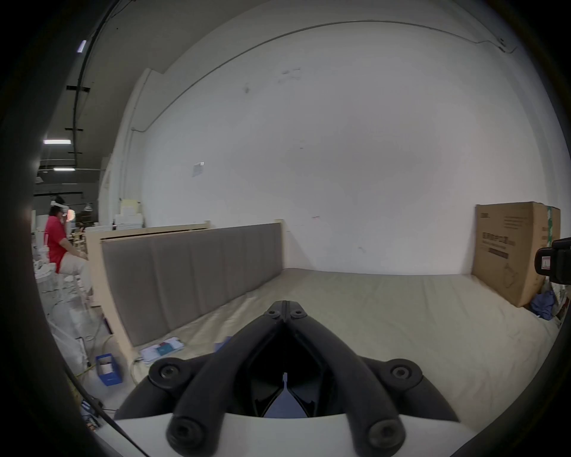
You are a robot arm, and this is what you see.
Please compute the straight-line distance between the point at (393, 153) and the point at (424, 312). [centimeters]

100.1 cm

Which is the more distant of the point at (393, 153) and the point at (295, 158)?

the point at (295, 158)

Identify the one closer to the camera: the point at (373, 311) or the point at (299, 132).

the point at (373, 311)

